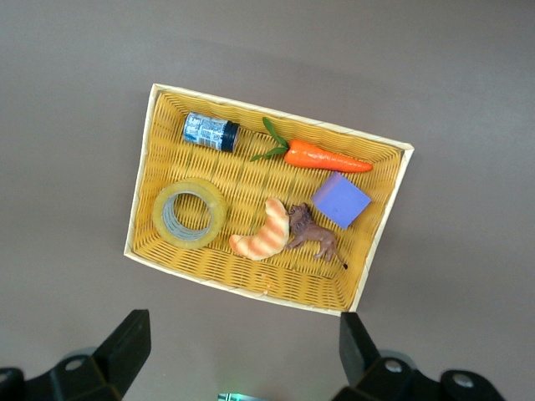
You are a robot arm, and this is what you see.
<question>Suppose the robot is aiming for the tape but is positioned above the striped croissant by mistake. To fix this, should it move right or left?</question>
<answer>left</answer>
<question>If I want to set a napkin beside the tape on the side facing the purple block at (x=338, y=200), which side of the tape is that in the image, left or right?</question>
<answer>right</answer>
